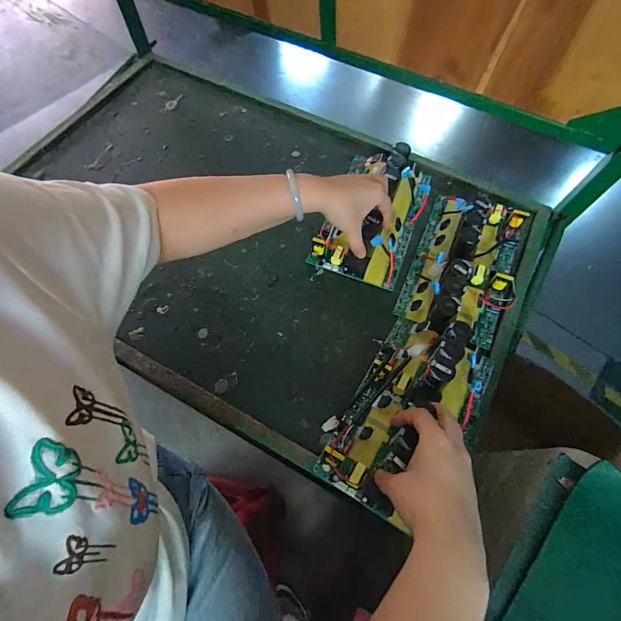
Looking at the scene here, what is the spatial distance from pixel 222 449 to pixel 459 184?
87.6cm

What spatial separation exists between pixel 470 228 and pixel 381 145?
247 millimetres

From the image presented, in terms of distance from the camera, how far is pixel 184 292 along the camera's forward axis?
510 mm

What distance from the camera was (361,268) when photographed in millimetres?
521

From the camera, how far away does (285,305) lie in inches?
19.87

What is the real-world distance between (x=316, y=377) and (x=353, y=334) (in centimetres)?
8.1

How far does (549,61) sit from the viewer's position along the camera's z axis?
1.296ft

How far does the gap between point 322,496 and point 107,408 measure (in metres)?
1.222

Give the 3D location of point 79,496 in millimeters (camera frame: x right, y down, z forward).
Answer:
(-132, 106, 197)

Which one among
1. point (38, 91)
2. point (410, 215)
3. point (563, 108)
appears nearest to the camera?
point (563, 108)

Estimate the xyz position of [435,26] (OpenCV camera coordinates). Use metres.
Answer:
(0.151, -0.343, 0.416)

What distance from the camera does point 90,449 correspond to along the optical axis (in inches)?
8.79

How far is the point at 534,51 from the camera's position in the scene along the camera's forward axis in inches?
15.47

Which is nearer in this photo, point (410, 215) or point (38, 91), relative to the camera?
point (410, 215)

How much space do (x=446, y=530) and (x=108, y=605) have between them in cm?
23.3

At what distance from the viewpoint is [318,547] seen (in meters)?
1.132

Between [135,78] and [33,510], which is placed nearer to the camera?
[33,510]

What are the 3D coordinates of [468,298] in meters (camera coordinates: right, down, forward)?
(0.229, -0.018, 0.500)

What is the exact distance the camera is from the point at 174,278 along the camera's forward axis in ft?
1.712

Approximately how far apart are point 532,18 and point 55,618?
62.7cm

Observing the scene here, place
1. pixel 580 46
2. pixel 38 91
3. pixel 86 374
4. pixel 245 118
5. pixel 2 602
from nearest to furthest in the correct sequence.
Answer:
pixel 2 602
pixel 86 374
pixel 580 46
pixel 245 118
pixel 38 91

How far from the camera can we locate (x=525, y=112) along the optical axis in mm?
463

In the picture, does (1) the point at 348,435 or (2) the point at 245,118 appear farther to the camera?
(2) the point at 245,118
